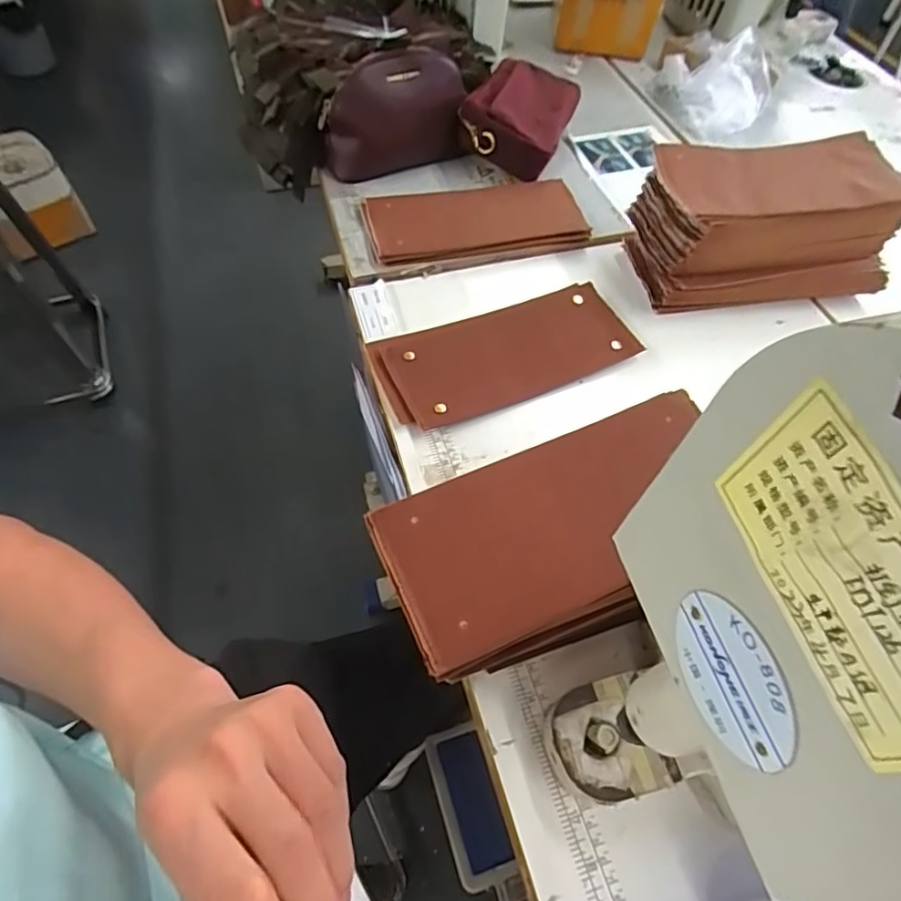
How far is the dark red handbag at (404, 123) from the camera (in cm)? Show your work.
Edge pixels: (327, 114), (458, 114)
Real size ~ 16.2 cm
Apparent size = 458 - 327 = 131 px
Focal length ~ 570 px
Depth = focal length * real size / apparent size = 570 * 16.2 / 131 = 70.5 cm
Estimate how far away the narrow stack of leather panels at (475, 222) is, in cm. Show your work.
Edge pixels: (368, 232), (581, 210)
Real size ~ 25.9 cm
Apparent size = sqrt((581 - 368)**2 + (232 - 210)**2) = 214 px
Depth = focal length * real size / apparent size = 570 * 25.9 / 214 = 69.0 cm
